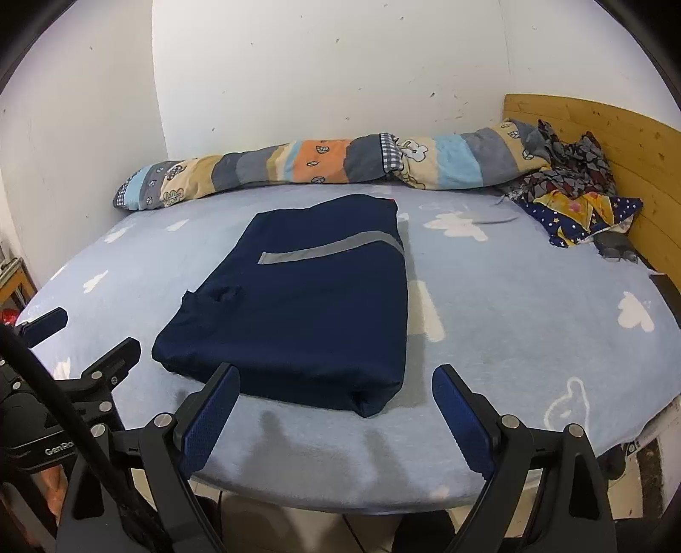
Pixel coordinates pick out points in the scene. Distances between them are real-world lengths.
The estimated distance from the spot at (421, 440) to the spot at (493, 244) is 33.3 centimeters.
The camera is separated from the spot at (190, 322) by 24.7 centimeters.
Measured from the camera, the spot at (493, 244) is 37.1 centimeters away.
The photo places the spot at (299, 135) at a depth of 109.2 centimeters.
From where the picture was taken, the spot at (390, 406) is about 20.9 centimeters away.
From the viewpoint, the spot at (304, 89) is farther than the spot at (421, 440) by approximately 77.2 centimeters.
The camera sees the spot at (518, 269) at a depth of 31.5 centimeters.
